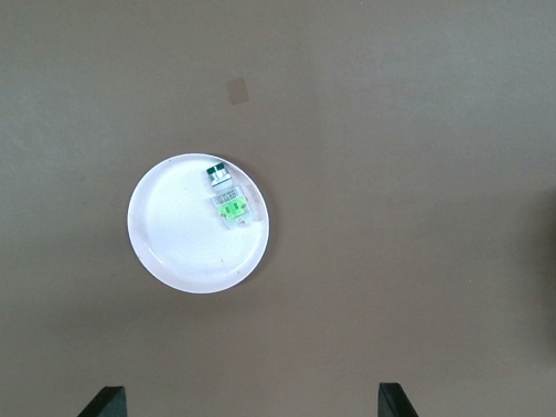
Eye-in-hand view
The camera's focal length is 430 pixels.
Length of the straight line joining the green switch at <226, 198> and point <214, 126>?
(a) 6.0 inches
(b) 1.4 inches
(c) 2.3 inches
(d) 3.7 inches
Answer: d
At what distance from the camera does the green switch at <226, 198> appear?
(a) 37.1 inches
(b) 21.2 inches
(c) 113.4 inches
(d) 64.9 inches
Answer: b
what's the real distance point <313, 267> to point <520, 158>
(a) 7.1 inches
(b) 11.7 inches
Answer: b
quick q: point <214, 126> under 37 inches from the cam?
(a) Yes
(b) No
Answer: a
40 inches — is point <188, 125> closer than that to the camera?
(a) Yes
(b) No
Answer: a
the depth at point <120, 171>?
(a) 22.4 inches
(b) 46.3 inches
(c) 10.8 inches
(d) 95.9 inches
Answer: a
